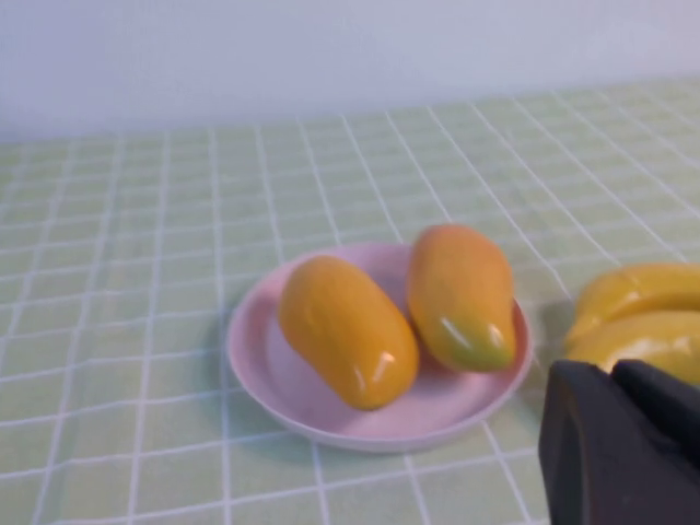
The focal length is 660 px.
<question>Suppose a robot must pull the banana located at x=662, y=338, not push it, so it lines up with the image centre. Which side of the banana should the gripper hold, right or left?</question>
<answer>left</answer>
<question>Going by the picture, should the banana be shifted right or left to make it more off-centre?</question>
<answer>right</answer>
